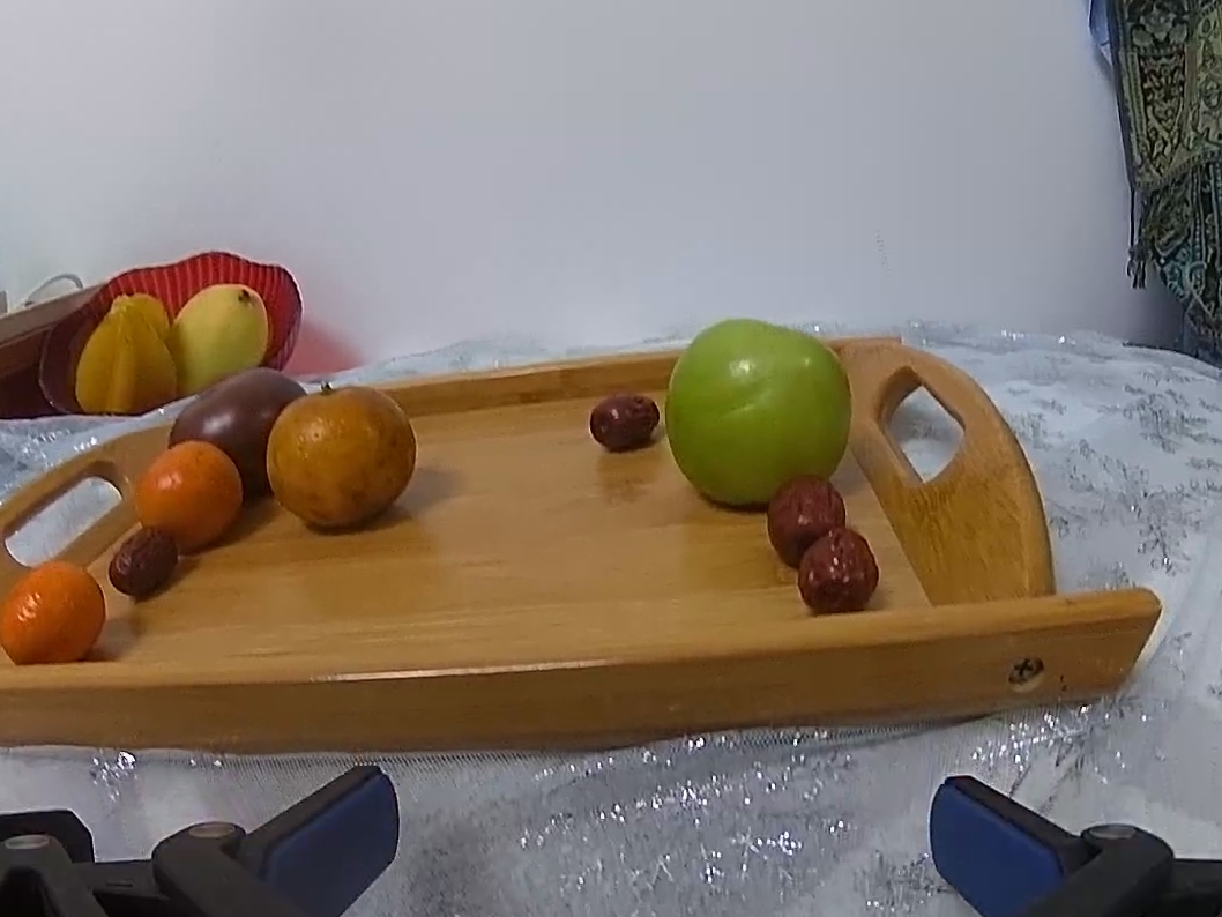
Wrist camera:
### In a mirrored, selfie-style preview of this shot, which way from the green apple is the dark purple fruit at (x=237, y=414): left or right?
1) left
2) right
2

### Moving leftward in the image from the dark purple fruit at (x=237, y=414), is the gripper heading away from or toward the green apple?
1) away from
2) toward
1

